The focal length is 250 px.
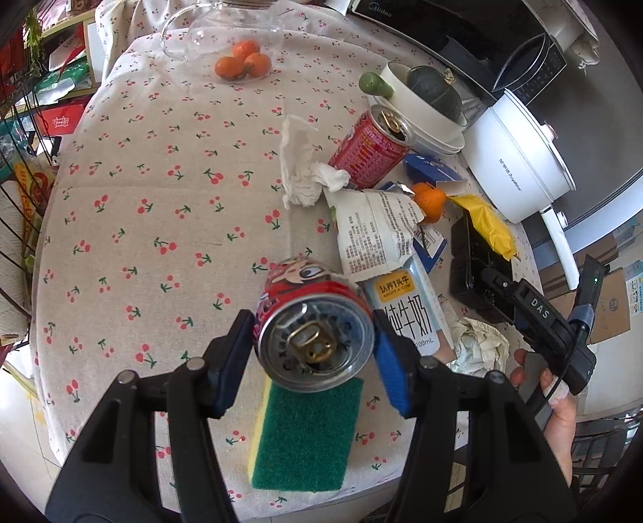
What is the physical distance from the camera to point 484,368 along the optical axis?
0.157m

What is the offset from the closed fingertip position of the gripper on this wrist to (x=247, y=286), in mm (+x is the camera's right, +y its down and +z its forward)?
(-45, -11, 44)

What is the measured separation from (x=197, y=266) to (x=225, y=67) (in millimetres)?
252

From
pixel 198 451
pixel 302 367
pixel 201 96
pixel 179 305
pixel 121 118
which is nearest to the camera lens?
pixel 198 451

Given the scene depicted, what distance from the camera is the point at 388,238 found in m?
0.166

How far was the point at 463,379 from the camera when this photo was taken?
68mm

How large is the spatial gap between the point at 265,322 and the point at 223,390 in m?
0.033

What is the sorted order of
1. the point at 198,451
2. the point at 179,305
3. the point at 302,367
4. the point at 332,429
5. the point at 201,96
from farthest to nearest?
the point at 201,96
the point at 179,305
the point at 332,429
the point at 302,367
the point at 198,451

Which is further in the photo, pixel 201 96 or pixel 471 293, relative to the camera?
pixel 201 96

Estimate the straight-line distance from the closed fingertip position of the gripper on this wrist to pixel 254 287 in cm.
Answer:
6.2

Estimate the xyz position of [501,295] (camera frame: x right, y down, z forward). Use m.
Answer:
(0.198, 0.044, 0.198)

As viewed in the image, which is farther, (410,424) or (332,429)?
(410,424)

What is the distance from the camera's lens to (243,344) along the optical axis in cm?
9.4

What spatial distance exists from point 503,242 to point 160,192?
0.346m

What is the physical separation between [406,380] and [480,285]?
8.87 inches

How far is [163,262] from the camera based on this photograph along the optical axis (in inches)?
6.21

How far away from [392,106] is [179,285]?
1.024 ft

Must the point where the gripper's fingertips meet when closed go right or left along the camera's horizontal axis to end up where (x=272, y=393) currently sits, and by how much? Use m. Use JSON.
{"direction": "left", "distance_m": 0.022}

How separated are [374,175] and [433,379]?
0.179m

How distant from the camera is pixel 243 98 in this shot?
249 millimetres

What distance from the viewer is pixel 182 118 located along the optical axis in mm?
208

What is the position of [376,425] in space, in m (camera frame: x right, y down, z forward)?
(0.055, 0.142, 0.163)

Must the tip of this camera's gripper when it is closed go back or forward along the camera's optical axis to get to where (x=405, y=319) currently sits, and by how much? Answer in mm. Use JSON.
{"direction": "forward", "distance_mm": 37}

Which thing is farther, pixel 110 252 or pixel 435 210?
pixel 435 210

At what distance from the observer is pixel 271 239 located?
0.195 meters

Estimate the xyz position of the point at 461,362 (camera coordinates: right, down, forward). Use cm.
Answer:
(13.8, 10.0, 17.9)

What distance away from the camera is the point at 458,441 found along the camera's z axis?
0.165 m
